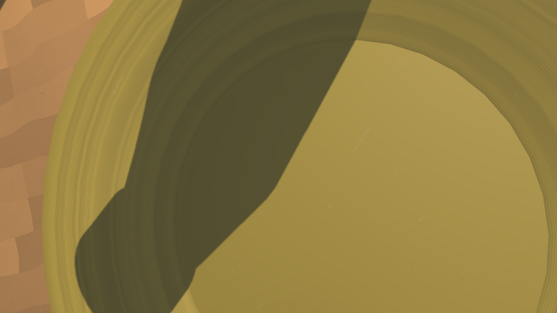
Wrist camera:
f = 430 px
What's the depth to the plate @ (313, 158) in centimeters?
about 13.1 centimetres

Is the surface at (486, 216) further away from the camera than the surface at (221, 198)? True or false?
false

Please report the distance between the lens and the surface at (134, 148). (in centimeters)
about 15.0 centimetres

Is the surface at (169, 3) at less than 10 centimetres from the camera? True or false?
false

